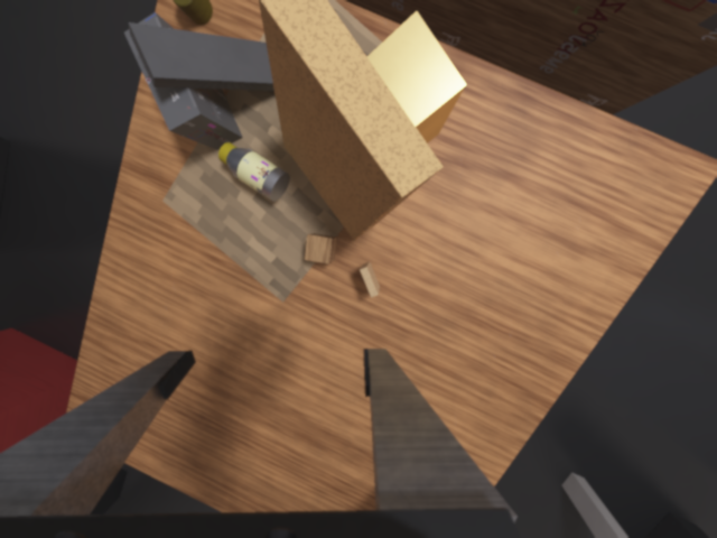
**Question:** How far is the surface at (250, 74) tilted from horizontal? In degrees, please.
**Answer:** 47 deg

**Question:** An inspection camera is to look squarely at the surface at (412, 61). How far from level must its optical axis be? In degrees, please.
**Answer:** 90 deg

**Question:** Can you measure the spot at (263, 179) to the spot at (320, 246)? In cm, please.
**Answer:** 11.9 cm

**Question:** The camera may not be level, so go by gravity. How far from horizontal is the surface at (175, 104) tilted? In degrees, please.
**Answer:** 0 deg

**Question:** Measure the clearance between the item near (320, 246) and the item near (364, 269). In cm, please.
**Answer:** 4.6 cm

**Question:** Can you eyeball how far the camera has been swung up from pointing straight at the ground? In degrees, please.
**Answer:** 12 deg

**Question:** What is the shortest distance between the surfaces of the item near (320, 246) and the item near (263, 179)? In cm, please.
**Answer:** 7.2 cm

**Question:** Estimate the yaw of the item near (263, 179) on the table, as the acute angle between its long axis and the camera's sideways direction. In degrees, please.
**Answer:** 32 deg

